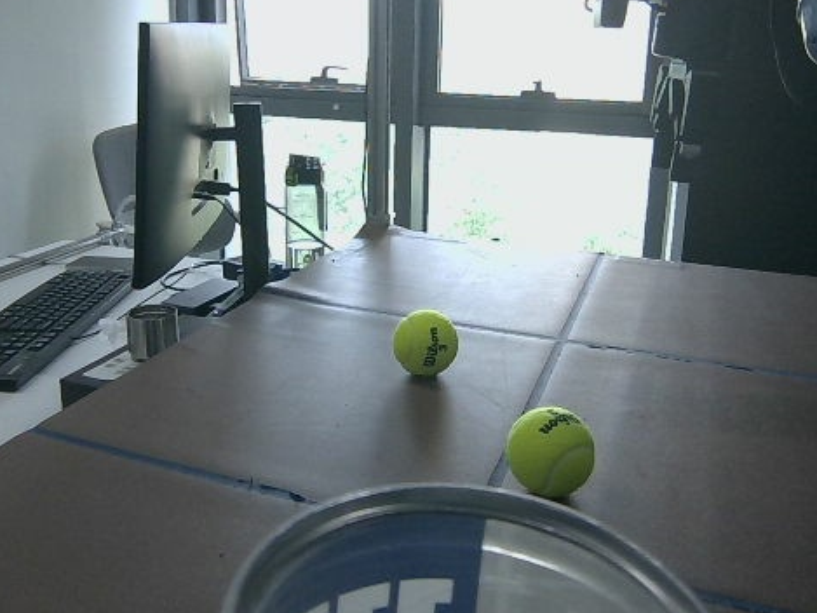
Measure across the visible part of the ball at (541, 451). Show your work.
True span ≈ 6.4 cm
Edges: (507, 451), (593, 451)
Span in pixels = 593 - 507 = 86 px
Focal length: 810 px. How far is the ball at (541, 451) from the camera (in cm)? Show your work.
Distance = focal length · true span / span in pixels = 810 · 6.4 / 86 = 60.3 cm
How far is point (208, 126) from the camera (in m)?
1.226
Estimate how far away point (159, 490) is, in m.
0.624
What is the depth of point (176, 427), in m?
0.719
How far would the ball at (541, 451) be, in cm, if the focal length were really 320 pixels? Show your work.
Distance = focal length · true span / span in pixels = 320 · 6.4 / 86 = 23.8 cm
